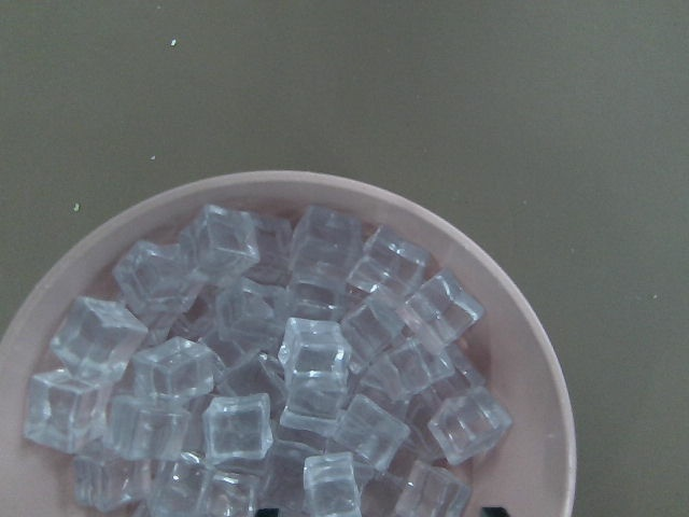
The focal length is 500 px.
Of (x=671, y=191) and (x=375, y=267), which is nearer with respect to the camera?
(x=375, y=267)

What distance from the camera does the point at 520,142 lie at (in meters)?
0.27

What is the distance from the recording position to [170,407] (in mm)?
192

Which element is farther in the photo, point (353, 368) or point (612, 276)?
point (612, 276)

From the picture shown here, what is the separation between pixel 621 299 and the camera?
270mm

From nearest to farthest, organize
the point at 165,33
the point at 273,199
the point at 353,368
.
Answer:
the point at 273,199, the point at 353,368, the point at 165,33

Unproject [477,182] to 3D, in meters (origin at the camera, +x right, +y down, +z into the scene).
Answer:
(0.070, -0.042, 0.265)

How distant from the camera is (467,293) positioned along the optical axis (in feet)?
0.64

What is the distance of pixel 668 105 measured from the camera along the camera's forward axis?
27.0 cm

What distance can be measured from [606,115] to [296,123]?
166 millimetres

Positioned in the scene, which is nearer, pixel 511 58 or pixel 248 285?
pixel 248 285

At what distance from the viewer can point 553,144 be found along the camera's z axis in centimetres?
26.7

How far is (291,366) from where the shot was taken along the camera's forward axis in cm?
18.7

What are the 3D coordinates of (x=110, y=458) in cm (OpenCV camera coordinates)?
(-9.0, 7.5, 19.1)

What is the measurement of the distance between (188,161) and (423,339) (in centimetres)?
15.0

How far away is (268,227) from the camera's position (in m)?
0.20

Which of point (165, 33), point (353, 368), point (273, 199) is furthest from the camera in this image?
point (165, 33)

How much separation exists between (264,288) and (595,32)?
22.3 centimetres

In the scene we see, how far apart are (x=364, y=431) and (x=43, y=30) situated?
25.1 centimetres

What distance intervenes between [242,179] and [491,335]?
114 mm

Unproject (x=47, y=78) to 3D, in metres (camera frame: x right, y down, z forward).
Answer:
(-0.151, -0.093, 0.253)

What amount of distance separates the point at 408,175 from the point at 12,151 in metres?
0.20

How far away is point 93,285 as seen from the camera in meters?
0.18
